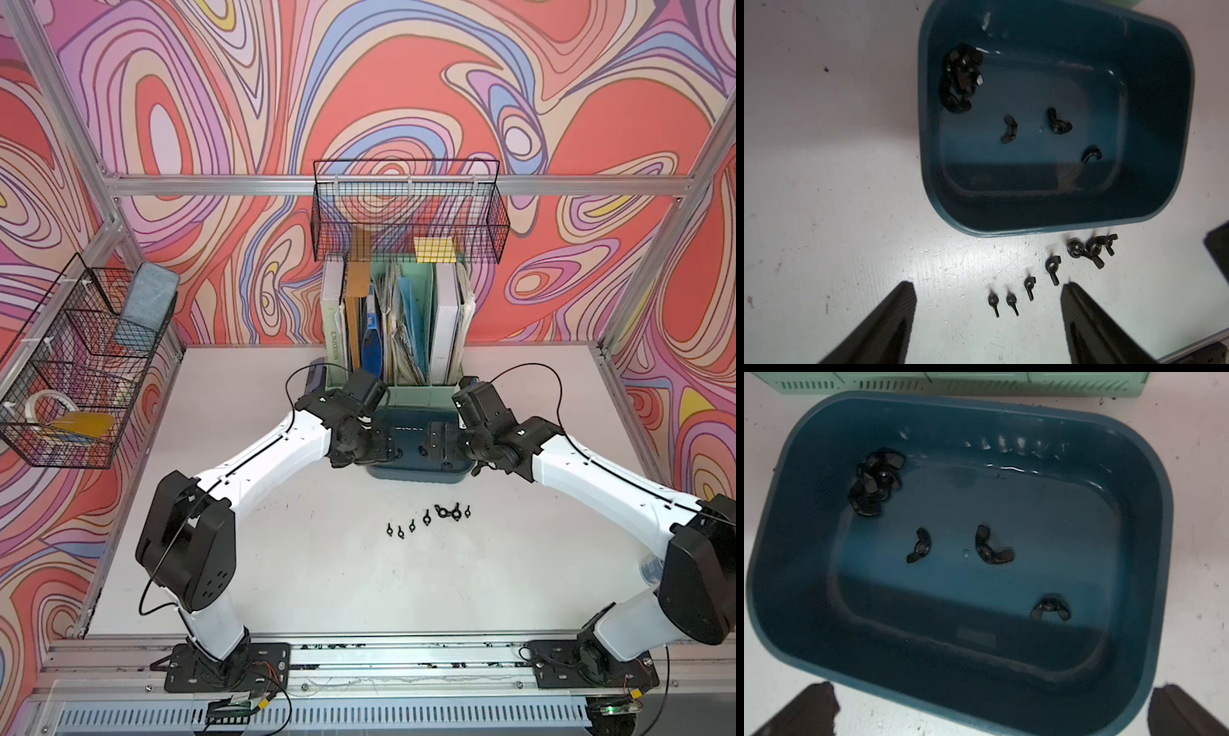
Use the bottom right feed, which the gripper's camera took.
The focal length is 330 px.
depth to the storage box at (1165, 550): 16.4 centimetres
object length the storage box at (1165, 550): 24.5 centimetres
